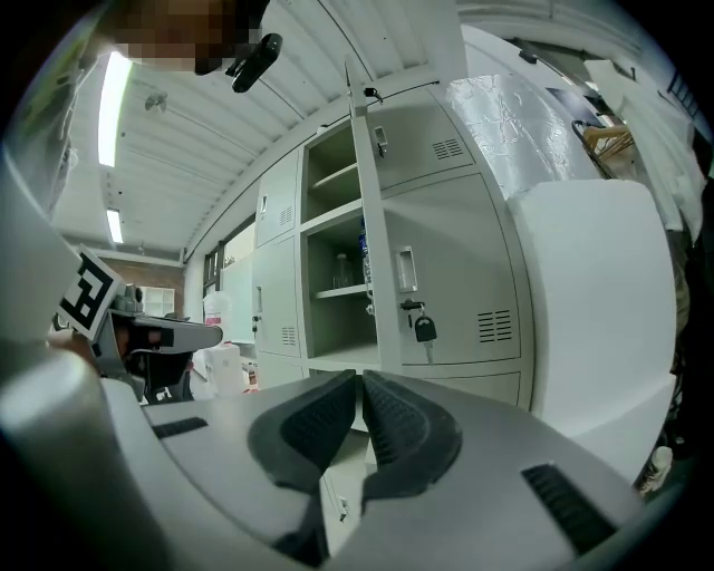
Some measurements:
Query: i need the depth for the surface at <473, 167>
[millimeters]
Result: Roughly 311 mm from the viewpoint.
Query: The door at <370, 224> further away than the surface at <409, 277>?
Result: No.
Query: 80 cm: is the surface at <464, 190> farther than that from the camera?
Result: No.
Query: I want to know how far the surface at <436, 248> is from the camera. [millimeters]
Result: Somewhere near 349 mm.
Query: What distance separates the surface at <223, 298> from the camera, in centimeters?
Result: Somewhere near 137.4 cm.
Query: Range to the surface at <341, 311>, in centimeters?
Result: That's 71.2 cm.
